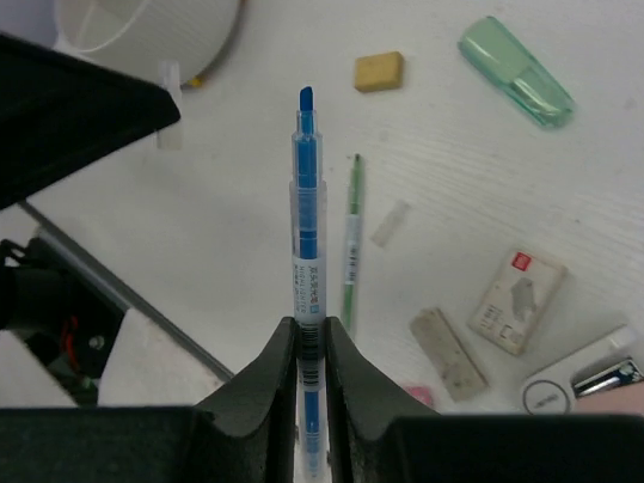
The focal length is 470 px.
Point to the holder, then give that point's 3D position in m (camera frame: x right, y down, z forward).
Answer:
(165, 26), at (-0.120, -0.165, 0.363)

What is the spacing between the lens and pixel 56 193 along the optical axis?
0.546m

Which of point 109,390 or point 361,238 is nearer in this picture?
point 361,238

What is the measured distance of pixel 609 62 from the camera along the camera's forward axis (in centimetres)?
26.4

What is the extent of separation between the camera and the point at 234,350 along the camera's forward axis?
0.366 metres

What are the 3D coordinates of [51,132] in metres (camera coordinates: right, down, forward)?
(-0.090, -0.037, 0.156)

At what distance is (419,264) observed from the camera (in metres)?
0.301

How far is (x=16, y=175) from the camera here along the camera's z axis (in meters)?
0.157

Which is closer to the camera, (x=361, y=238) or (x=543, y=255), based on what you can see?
(x=543, y=255)

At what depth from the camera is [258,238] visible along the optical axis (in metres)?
0.373

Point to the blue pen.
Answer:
(305, 194)

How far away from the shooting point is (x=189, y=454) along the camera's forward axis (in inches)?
1.23

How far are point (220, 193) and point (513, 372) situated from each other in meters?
0.267

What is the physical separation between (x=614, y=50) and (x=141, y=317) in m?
0.402

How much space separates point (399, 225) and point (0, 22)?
59.9 centimetres

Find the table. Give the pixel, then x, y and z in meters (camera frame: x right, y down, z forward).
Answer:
[498, 205], at (0.105, -0.022, 0.282)

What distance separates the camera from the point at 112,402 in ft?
1.389

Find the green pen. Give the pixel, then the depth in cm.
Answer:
(351, 240), 32.6 cm

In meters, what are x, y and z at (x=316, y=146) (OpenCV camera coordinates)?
(-0.002, -0.024, 0.119)

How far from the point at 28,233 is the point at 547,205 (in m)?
0.556

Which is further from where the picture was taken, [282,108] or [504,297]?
[282,108]
